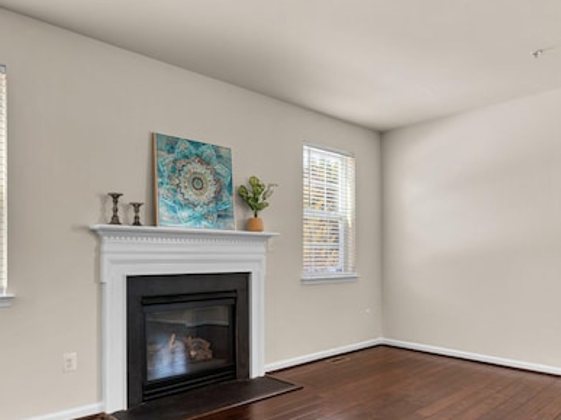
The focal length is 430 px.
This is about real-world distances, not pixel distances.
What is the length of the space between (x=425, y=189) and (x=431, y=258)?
80 centimetres

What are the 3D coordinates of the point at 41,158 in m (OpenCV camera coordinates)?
(-1.56, -0.33, 2.76)

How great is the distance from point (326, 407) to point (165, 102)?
104 inches

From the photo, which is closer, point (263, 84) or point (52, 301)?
point (52, 301)

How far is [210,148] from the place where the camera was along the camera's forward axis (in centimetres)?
366

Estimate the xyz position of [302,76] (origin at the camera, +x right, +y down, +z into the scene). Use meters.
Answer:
(0.18, -1.13, 3.76)

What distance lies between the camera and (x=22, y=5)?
2661 millimetres

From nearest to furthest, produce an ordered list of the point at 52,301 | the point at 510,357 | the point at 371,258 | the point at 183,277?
the point at 52,301, the point at 183,277, the point at 510,357, the point at 371,258

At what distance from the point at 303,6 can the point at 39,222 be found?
7.06 ft

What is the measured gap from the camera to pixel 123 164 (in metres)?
3.15

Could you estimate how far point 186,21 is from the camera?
9.41ft

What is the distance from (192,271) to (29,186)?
4.28 ft

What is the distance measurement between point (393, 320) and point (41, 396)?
3.87 metres

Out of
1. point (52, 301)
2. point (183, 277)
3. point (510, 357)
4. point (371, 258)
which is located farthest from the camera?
point (371, 258)

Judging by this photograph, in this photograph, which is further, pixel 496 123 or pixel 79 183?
pixel 496 123

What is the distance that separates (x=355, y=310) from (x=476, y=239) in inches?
58.8

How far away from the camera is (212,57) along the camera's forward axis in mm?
3376

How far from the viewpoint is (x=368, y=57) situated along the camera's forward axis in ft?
11.2

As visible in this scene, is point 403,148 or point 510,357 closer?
point 510,357

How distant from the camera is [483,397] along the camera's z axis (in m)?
3.29

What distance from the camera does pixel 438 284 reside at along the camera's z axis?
4.80 metres

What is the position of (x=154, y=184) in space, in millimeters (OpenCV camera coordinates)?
(-973, -188, 3279)

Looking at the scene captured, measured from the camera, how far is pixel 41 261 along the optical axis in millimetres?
2695
